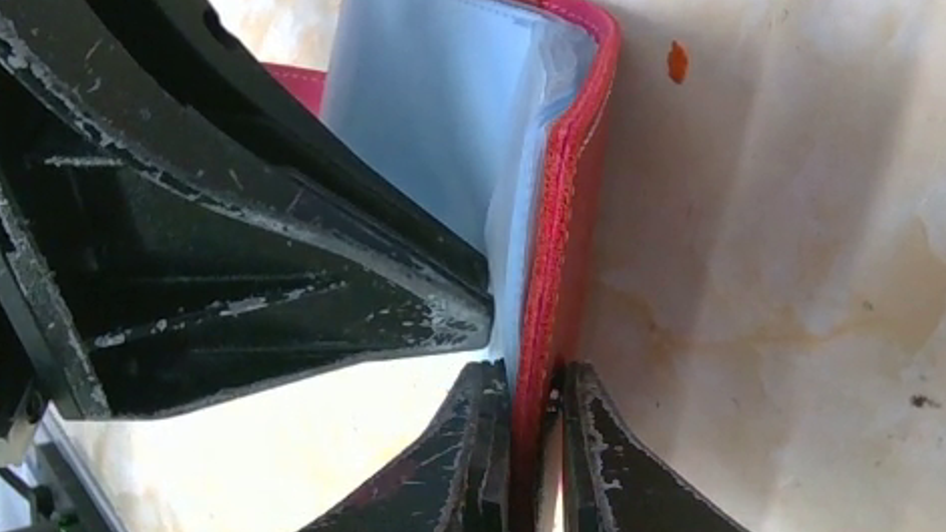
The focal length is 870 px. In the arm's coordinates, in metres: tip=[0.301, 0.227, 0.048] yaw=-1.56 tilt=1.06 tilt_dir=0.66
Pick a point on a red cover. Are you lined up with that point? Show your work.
Red cover: at (557, 284)
Where the gripper would land if it went straight down: (670, 352)
Offset right in the picture ≈ 0.008 m, after correcting for the viewing angle (in raw pixels, the point is left of the landing spot)
Offset up in the picture ≈ 0.017 m
Picture right, in the arm's axes = (cos(yaw), sin(yaw)) = (cos(-1.56), sin(-1.56)) = (0.011, -1.000)
Picture up, in the arm's axes = (-sin(yaw), cos(yaw)) = (1.000, 0.011)
Move = offset right × picture right + offset up × picture up = 0.008 × (0.011, -1.000) + 0.017 × (1.000, 0.011) = (0.017, -0.008) m
New position = tip + move = (0.301, 0.227) + (0.017, -0.008) = (0.318, 0.219) m
Length of the move = √(0.017² + (-0.008)²) = 0.019 m
Lined up (within 0.02 m)? 0.019 < 0.02, so yes
